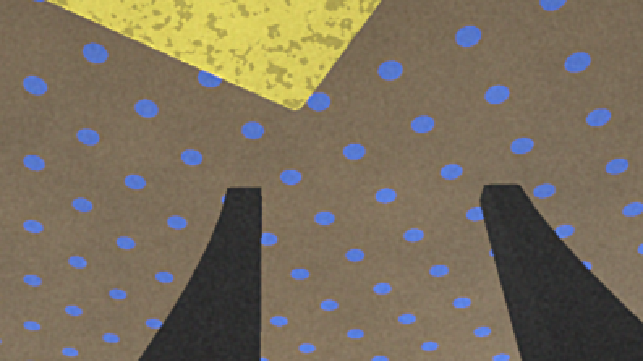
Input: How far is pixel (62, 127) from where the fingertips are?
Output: 16.8 cm
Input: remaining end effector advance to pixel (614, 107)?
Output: 10.0 cm
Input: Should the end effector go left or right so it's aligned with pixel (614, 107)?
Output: right
